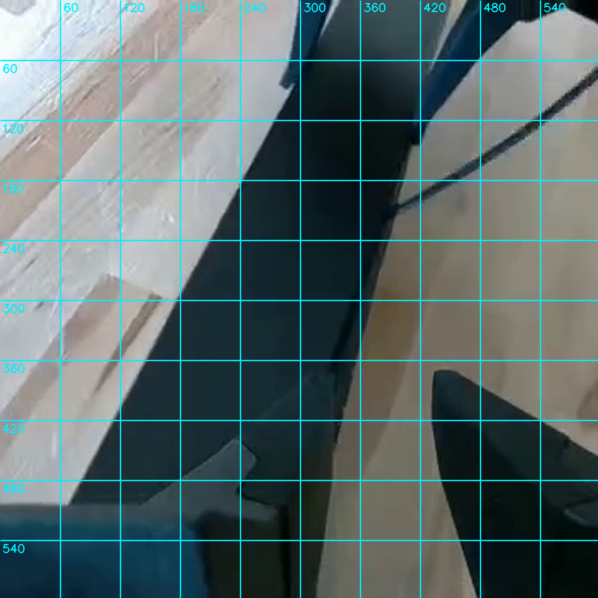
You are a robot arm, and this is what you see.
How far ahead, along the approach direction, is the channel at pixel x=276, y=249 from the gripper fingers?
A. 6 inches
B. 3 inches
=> B
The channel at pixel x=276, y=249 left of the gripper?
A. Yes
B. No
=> A
